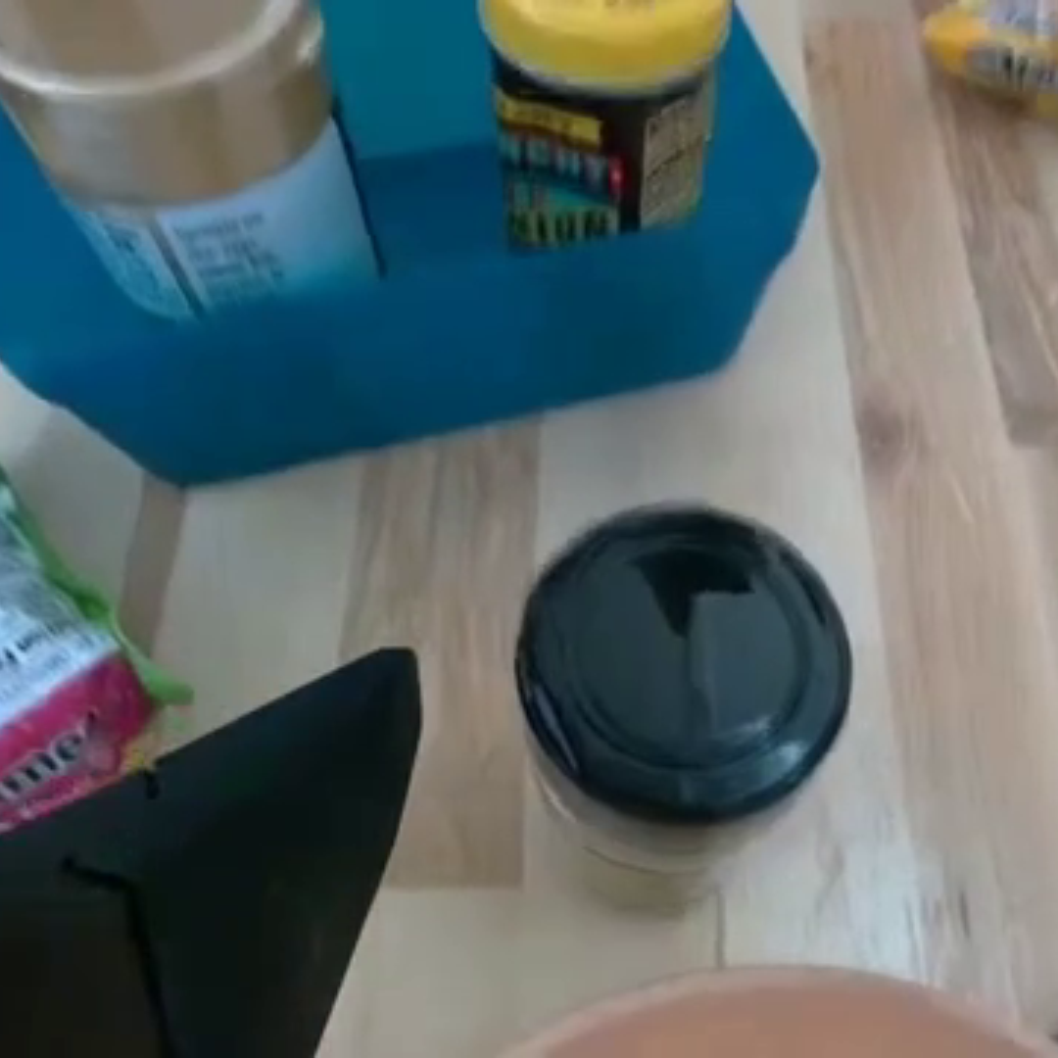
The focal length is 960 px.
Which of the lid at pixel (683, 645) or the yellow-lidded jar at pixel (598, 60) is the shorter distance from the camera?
The lid

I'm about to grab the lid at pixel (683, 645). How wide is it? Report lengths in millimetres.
43 mm

